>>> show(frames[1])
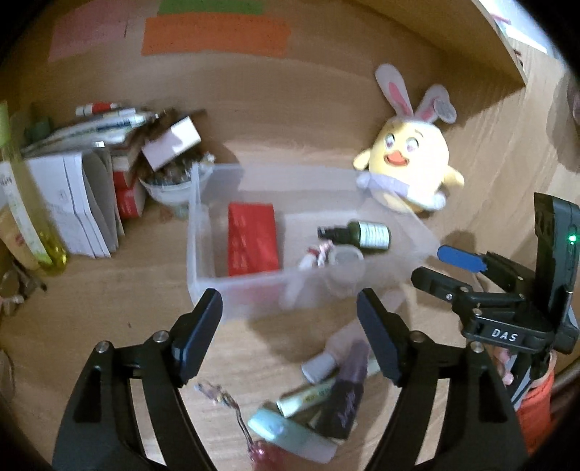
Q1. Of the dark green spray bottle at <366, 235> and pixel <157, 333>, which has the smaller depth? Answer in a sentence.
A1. The nearer one is pixel <157, 333>.

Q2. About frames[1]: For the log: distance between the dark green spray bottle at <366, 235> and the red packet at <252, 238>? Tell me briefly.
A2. Roughly 0.135 metres in a straight line.

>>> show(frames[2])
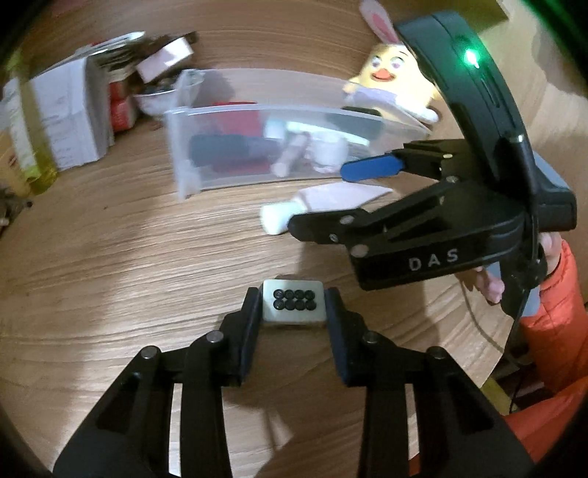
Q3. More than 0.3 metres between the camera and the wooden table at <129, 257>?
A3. No

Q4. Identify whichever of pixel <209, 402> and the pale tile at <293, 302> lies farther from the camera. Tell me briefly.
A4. The pale tile at <293, 302>, by depth.

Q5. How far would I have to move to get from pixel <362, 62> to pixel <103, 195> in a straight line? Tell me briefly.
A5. About 0.508 metres, straight-line.

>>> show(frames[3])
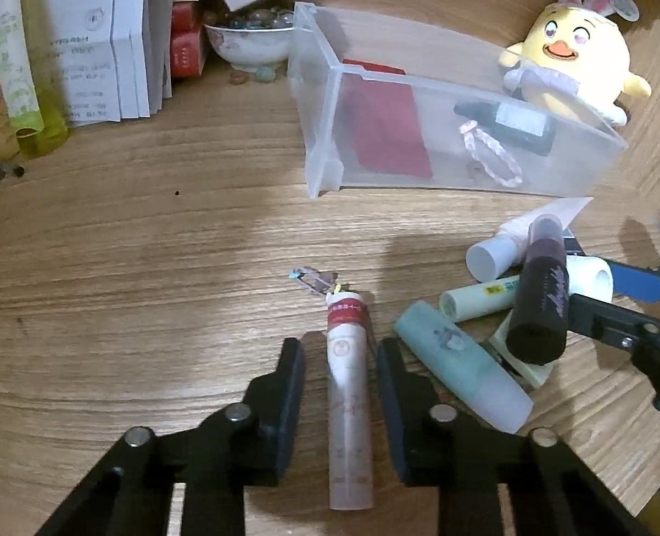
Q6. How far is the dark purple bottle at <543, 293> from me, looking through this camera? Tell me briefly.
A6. 0.118 metres.

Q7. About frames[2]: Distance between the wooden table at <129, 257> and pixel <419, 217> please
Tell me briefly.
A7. approx 0.178 metres

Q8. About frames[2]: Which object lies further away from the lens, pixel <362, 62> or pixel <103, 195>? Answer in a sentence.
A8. The farther one is pixel <362, 62>.

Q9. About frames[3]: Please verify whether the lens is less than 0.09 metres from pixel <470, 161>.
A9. No

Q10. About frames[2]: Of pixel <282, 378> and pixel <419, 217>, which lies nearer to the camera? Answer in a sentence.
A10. It's pixel <419, 217>.

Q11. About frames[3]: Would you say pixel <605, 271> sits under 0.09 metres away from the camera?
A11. No

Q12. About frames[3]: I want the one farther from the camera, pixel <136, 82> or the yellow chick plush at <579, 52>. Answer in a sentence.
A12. It would be the yellow chick plush at <579, 52>.

